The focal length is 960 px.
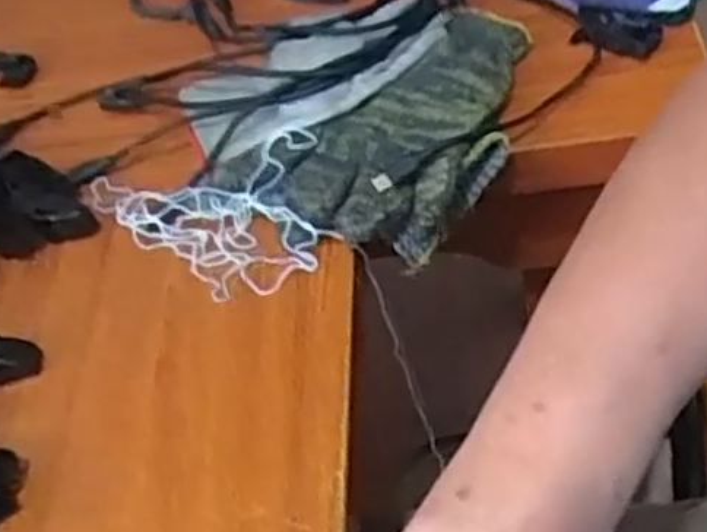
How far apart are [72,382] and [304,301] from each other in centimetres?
11.1

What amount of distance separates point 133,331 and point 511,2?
0.303 m

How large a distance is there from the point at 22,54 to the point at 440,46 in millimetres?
264

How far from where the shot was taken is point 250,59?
56.3 cm

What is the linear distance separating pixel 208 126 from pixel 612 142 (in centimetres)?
21.6

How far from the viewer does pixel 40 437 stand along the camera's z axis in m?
0.440

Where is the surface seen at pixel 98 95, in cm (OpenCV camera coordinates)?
(-14.3, -9.5, 59.7)

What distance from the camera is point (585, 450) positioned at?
291 mm

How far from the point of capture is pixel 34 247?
0.522 metres

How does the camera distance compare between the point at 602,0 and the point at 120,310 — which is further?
the point at 602,0

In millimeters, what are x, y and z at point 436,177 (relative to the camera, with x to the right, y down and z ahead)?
(43, -43, 484)

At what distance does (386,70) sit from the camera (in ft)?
1.774

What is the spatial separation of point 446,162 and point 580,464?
226 mm

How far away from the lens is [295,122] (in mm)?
527

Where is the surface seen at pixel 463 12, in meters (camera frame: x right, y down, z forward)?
(0.068, -0.149, 0.584)

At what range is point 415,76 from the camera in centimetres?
53.4

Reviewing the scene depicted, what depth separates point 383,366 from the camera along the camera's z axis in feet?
3.235

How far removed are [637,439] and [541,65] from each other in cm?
31.1

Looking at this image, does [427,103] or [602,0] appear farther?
[602,0]

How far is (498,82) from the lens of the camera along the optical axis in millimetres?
537
